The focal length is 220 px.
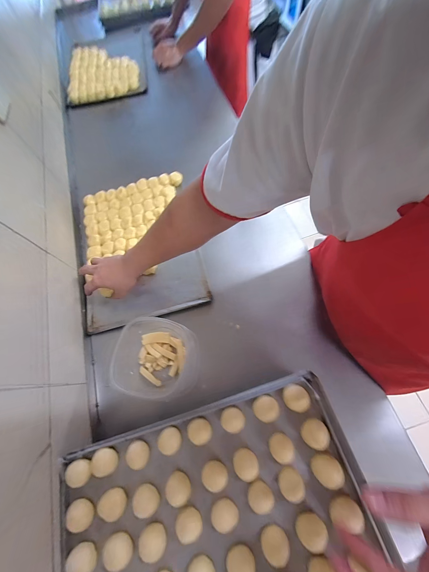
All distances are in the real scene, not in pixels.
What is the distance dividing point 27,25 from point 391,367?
5.283 feet

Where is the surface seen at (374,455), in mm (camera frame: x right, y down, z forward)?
(308, 326, 429)

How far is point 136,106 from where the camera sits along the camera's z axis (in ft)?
3.057

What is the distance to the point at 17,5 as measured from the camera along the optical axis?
32.98 inches

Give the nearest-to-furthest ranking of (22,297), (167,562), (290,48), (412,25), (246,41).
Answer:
1. (412,25)
2. (290,48)
3. (167,562)
4. (22,297)
5. (246,41)

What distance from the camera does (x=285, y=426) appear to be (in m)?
0.378

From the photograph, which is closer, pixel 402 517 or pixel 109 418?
pixel 402 517

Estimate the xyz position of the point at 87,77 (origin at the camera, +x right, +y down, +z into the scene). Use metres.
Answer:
(-0.551, -0.907, 0.970)

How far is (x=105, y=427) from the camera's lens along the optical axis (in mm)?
488

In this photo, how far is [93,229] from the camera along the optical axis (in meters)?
0.672

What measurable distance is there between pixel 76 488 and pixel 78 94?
1.297 meters

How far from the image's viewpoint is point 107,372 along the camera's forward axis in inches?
21.04

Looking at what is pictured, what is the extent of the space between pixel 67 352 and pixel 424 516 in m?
0.598

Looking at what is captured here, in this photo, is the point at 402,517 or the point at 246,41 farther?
the point at 246,41

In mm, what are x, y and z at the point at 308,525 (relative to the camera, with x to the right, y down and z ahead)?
(132, 337, 315)

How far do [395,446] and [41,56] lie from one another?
167.8 centimetres

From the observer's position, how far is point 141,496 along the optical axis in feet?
1.128

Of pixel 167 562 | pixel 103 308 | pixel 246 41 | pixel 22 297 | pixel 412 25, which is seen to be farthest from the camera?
pixel 246 41

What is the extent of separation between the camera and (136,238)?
64.4 centimetres

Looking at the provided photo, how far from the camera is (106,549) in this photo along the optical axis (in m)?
0.323

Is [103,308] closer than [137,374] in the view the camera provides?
No

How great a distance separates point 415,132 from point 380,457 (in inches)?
21.51

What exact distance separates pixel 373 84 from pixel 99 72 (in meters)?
1.287
